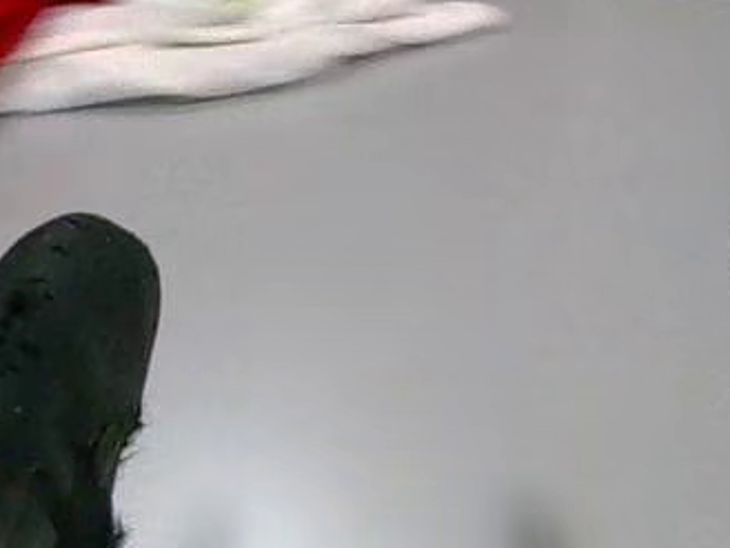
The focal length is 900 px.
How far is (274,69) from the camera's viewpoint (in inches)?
17.33

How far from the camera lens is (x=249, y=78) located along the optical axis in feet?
1.42

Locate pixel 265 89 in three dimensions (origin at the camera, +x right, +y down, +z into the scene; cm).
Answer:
(-4.9, -9.1, 43.7)

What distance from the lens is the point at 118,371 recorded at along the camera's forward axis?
0.09m

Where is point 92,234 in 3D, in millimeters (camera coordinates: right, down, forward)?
(-26, -4, 86)

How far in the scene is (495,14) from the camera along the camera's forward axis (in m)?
0.54

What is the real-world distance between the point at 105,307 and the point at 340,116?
34.0 cm

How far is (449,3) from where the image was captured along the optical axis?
524mm

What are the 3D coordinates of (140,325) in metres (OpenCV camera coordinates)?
(-0.023, 0.005, 0.093)

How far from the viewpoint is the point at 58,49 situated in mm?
430

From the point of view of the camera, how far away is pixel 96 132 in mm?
392

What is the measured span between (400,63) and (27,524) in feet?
1.39

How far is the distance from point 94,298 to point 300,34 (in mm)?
410

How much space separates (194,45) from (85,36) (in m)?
0.05

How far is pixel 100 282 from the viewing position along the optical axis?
3.30 inches

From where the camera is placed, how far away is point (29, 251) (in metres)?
0.08
